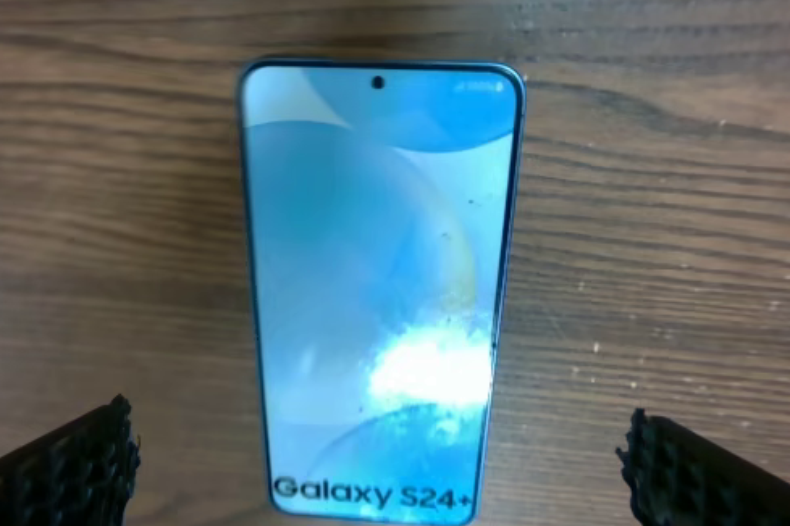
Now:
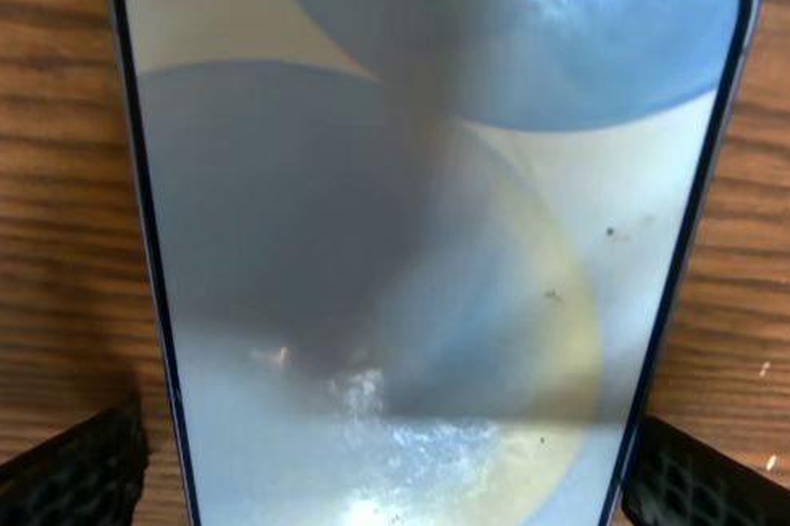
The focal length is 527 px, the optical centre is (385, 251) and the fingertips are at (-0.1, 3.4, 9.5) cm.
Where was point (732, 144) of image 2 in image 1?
[540, 159]
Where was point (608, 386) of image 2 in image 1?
[482, 287]
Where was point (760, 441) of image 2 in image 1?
[586, 332]
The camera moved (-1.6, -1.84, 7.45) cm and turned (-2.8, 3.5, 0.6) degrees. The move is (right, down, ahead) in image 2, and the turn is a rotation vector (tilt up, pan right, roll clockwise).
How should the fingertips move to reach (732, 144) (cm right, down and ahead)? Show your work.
Match in image 1: (540, 159)
Lens distortion: small
Without the rotation = (540, 159) rotated by (2.8, -3.5, -0.6) degrees = (506, 132)
Shift in x = 506 - 732 = -226 px
Pixels from centre = 506 - 385 = 121 px
Depth = (focal length * move right - pixels from centre * move ahead) / shift = (527 * (-1.6) - 121 * 7.45) / (-226) = (-843.2 - 901.45) / (-226) = -1744.65 / (-226) = 7.7 cm
Right of the camera = (x - centre x) * depth / focal length = (732 - 385) * 7.7 / 527 = 5.1 cm
Down from the camera = (y - centre y) * depth / focal length = (144 - 251) * 7.7 / 527 = -1.6 cm
Offset = (right, down, depth) - fingertips = (5.1, -1.6, 7.7) - (-0.1, 3.4, 9.5) = (5.2, -5.0, -1.8) cm
Between the fingers? no
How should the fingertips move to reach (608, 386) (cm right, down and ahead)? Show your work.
Match in image 1: (482, 287)
Lens distortion: small
Without the rotation = (482, 287) rotated by (2.8, -3.5, -0.6) degrees = (449, 260)
Shift in x = 449 - 608 = -159 px
Pixels from centre = 449 - 385 = 64 px
Depth = (focal length * move right - pixels from centre * move ahead) / shift = (527 * (-1.6) - 64 * 7.45) / (-159) = (-843.2 - 476.8) / (-159) = -1320 / (-159) = 8.3 cm
Right of the camera = (x - centre x) * depth / focal length = (608 - 385) * 8.3 / 527 = 3.5 cm
Down from the camera = (y - centre y) * depth / focal length = (386 - 251) * 8.3 / 527 = 2.1 cm
Offset = (right, down, depth) - fingertips = (3.5, 2.1, 8.3) - (-0.1, 3.4, 9.5) = (3.6, -1.3, -1.2) cm
Between the fingers? maybe
